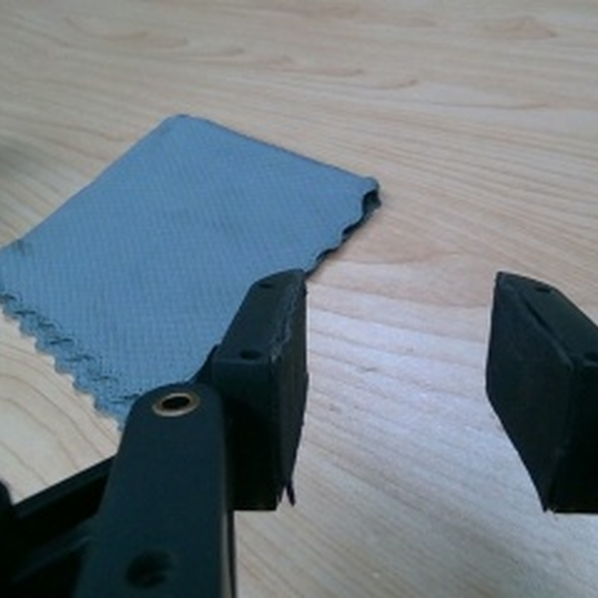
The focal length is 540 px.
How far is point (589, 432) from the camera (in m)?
0.069
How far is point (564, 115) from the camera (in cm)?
23.0
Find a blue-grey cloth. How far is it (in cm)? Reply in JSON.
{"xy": [210, 210], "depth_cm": 22.4}
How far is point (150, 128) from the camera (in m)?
0.282
